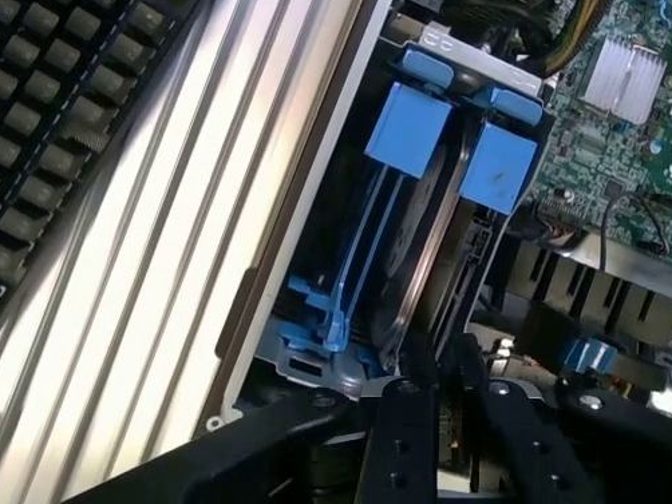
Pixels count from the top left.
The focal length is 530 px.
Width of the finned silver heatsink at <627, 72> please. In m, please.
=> around 0.044 m
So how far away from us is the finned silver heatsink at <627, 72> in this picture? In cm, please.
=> around 32.2 cm
